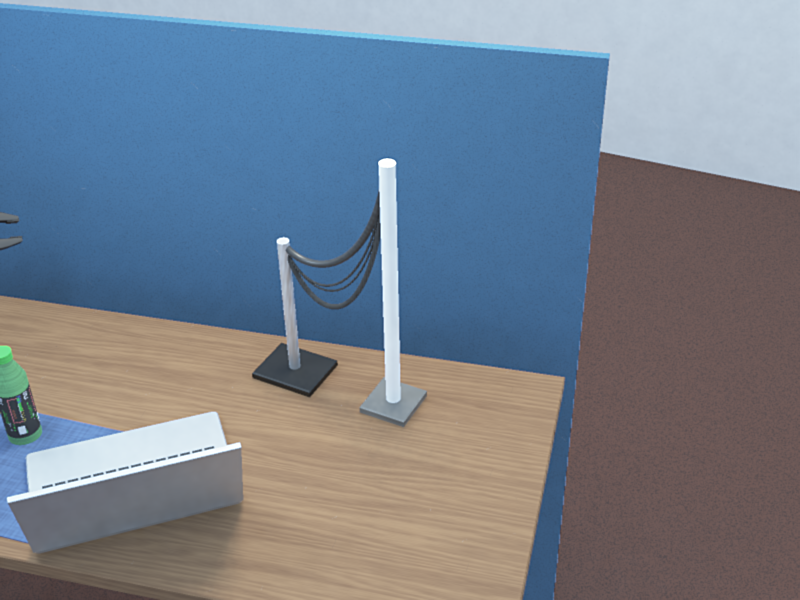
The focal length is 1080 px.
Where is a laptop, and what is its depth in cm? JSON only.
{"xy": [128, 488], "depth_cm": 146.0}
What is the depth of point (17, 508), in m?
1.41
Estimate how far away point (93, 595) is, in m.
2.62
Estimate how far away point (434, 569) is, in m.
1.52
